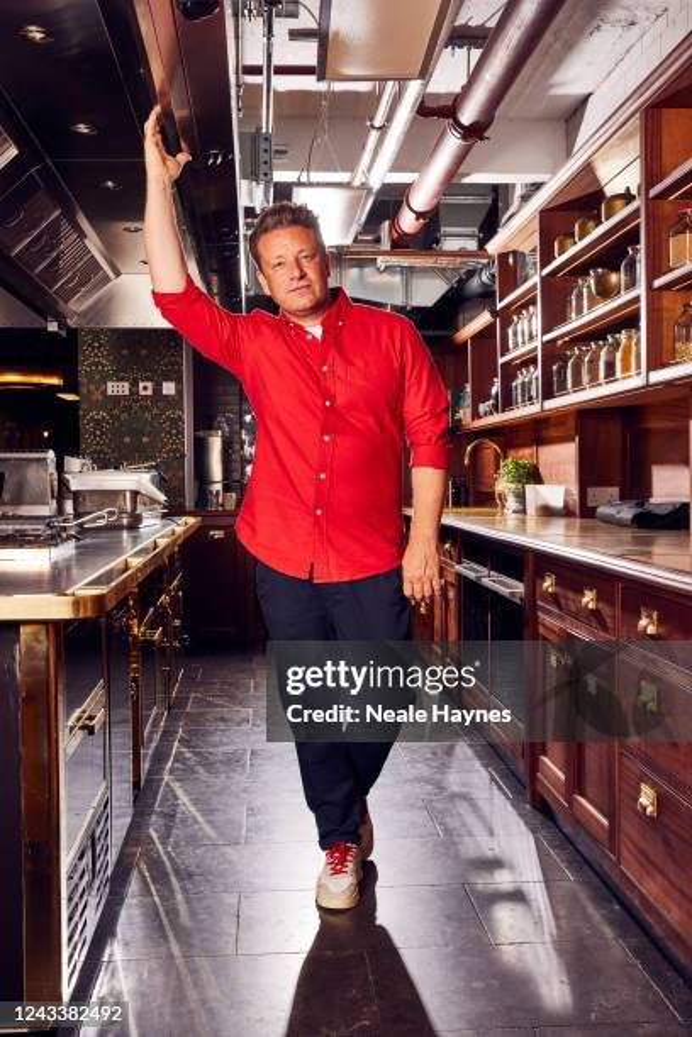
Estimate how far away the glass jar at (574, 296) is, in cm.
439.8
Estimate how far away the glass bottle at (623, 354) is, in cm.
366.2
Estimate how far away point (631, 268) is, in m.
3.69
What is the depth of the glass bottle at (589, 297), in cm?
420.5
